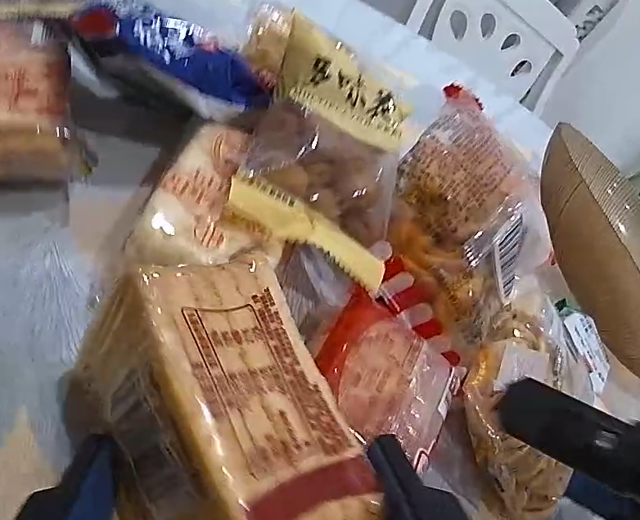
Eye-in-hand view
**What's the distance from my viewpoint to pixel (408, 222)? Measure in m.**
0.19

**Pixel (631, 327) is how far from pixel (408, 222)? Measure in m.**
0.21

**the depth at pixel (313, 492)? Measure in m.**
0.09

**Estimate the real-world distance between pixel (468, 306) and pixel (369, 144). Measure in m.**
0.07

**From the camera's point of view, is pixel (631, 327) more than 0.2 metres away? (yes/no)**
Yes

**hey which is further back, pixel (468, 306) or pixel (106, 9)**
pixel (468, 306)

